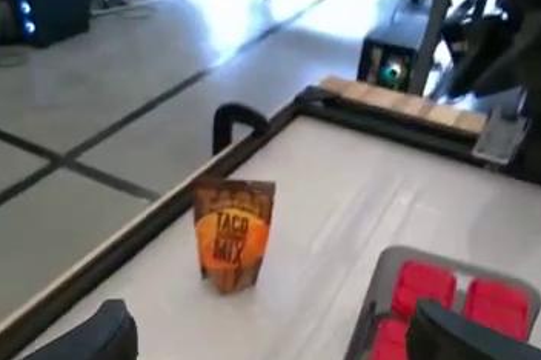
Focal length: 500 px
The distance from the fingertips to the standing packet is 41 cm.
